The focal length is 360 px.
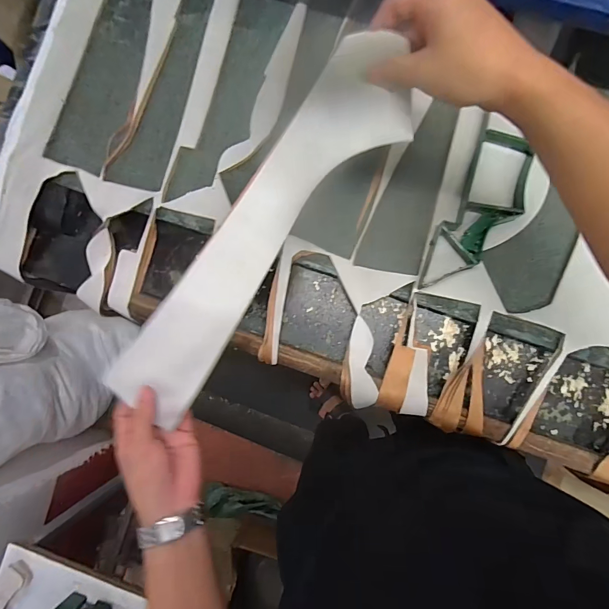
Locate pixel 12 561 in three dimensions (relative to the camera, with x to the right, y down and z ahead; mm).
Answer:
(-640, 564, 797)

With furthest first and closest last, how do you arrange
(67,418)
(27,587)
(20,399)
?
1. (67,418)
2. (20,399)
3. (27,587)

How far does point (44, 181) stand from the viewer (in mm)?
528

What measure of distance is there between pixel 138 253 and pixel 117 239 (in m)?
0.053

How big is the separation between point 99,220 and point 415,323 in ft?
1.577

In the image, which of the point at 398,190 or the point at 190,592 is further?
the point at 398,190

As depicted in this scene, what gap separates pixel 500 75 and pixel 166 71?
47.0 centimetres

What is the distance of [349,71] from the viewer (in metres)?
0.338

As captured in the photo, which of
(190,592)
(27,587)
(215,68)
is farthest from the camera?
(27,587)

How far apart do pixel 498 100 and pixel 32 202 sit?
60.0cm

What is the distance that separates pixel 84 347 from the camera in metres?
1.392

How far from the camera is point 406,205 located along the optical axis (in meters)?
0.496

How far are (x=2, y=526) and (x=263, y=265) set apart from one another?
118.6 cm

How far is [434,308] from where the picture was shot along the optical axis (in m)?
0.488

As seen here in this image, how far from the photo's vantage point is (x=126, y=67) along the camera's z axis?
538 mm

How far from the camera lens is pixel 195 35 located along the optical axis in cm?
53.0

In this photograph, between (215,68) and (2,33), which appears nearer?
(215,68)

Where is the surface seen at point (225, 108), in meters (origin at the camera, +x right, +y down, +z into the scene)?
(-0.114, -0.282, 0.525)

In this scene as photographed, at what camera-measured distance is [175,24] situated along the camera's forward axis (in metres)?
0.532

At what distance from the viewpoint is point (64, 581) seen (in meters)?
0.784

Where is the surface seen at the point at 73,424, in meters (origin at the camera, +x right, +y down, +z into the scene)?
(-0.828, 0.431, 1.303)

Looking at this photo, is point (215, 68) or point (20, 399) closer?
point (215, 68)

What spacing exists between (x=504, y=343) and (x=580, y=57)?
1.272 feet
